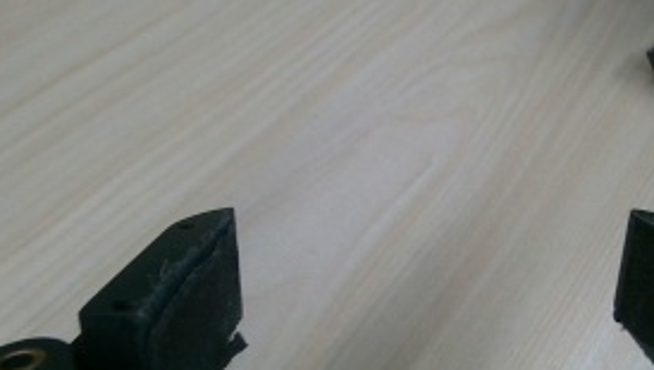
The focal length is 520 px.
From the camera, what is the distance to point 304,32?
245 millimetres

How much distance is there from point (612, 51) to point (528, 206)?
103 mm

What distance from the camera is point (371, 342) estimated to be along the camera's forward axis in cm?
17.5

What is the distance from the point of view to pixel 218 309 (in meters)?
0.09

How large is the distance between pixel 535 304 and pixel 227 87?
0.500 feet

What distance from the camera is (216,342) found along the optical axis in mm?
88

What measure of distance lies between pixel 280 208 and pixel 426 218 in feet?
0.18

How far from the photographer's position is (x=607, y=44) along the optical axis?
244 mm

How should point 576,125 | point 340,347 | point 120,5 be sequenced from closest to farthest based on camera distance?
point 340,347 < point 576,125 < point 120,5

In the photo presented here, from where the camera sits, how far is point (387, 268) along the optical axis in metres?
0.19

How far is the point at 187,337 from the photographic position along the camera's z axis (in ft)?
0.26

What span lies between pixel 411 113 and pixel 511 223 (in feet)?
0.21

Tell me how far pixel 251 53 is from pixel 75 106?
0.245ft

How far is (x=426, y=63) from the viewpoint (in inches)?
9.31

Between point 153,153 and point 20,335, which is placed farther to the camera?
point 153,153

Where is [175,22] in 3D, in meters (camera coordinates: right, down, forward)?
(-0.067, -0.073, 0.246)

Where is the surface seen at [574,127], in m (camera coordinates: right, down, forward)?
(0.109, -0.025, 0.219)

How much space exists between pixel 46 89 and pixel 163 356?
0.19 meters

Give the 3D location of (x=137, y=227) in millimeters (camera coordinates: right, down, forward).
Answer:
(-68, 16, 196)

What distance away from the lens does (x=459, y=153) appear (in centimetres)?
21.2

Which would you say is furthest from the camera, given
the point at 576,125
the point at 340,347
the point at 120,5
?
the point at 120,5

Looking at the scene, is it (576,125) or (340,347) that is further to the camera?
(576,125)

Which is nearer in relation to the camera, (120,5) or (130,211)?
(130,211)
